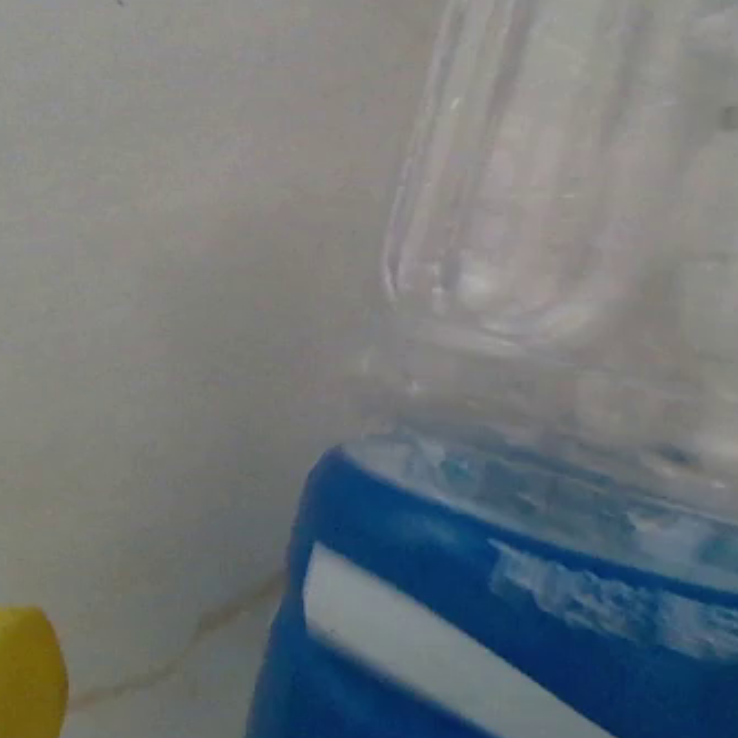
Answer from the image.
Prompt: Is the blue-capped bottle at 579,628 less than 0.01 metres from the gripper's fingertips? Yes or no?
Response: No.

